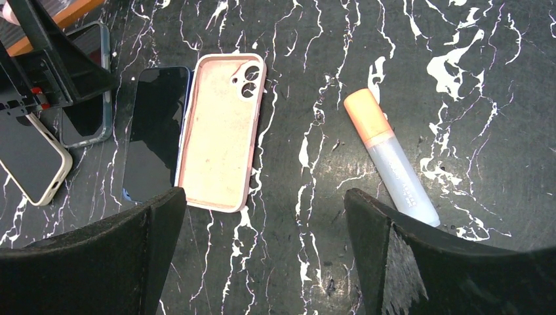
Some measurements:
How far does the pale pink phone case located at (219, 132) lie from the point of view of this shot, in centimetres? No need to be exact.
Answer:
28 centimetres
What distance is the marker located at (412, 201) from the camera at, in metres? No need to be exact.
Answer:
0.21 metres
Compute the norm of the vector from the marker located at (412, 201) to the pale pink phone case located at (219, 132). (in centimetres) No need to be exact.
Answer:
18 centimetres
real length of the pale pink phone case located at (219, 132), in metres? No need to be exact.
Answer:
0.15 metres
